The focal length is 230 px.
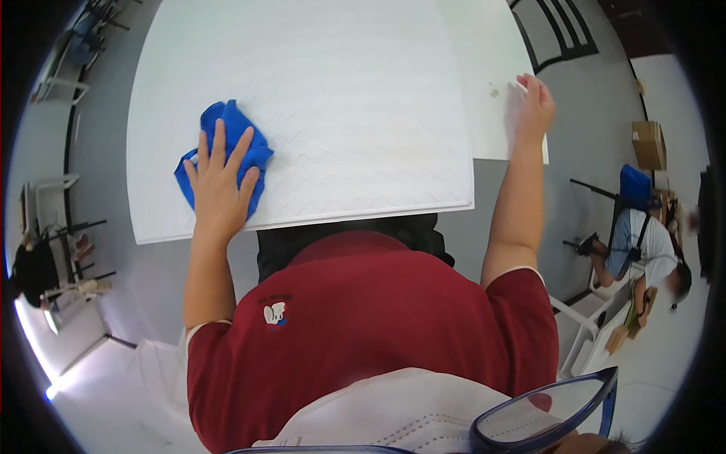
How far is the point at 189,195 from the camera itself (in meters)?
0.266

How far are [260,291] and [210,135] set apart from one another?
211mm

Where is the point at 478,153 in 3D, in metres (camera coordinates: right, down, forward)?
(0.172, -0.106, 0.297)

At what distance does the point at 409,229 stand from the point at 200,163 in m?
0.413

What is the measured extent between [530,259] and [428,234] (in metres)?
0.263

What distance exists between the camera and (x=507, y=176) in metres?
0.313

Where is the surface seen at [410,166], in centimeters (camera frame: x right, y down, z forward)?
(6.6, -7.7, 29.5)

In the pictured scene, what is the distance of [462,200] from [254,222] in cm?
29.0

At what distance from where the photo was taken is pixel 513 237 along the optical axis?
29.2cm

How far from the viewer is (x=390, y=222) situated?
1.585ft

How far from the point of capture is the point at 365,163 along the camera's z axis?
29.1 cm

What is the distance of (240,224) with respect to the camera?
264 mm

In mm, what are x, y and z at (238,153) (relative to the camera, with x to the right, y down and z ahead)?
(-150, -89, 249)

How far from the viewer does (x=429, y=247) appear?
1.670 feet

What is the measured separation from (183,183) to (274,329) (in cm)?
24.7

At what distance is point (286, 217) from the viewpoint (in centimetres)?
29.4

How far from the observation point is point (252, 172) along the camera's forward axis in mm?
263

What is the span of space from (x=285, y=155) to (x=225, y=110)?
0.110 metres
